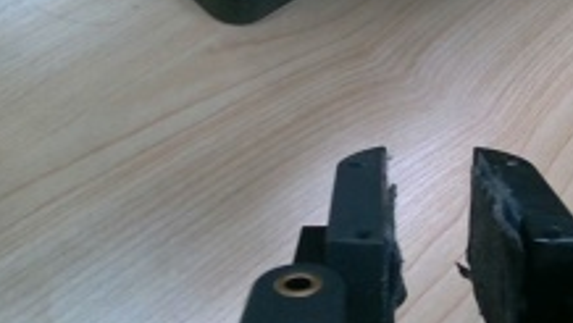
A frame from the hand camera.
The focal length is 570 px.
Query: From the viewpoint of this shot, is the surface at (290, 51) under 4 inches away?
Result: no
Query: depth from camera for the surface at (232, 174)
[inches] Roughly is fine. Answer in a sentence.
Result: That's 7 inches.
Query: Estimate, in the real 3D scene, the distance from the surface at (211, 90) to the surface at (119, 77). [inches] Roughly is fine. Tell me briefly.
Result: ~1 inch
